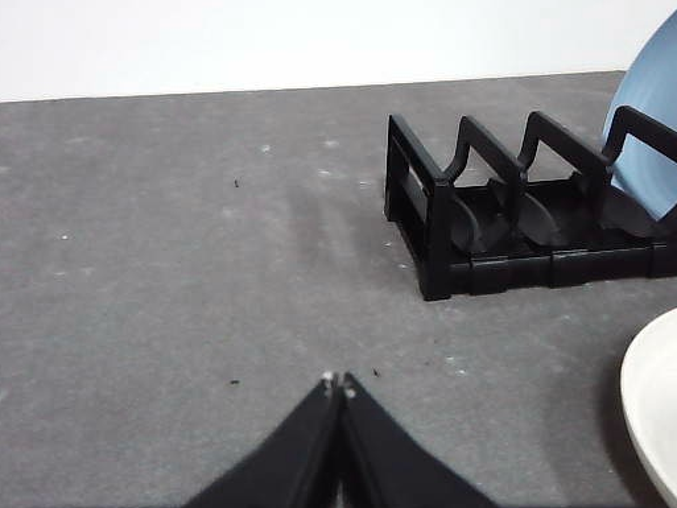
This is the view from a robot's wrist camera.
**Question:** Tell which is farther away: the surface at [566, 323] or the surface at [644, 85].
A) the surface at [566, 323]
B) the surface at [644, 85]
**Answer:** B) the surface at [644, 85]

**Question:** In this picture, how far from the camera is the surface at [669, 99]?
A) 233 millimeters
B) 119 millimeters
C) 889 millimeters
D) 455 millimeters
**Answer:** D) 455 millimeters

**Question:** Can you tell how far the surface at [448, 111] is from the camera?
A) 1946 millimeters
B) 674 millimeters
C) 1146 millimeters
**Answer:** B) 674 millimeters

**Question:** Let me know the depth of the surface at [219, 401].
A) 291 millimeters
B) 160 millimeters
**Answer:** A) 291 millimeters

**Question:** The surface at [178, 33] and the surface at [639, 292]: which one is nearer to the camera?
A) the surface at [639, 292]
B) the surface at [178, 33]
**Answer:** A) the surface at [639, 292]

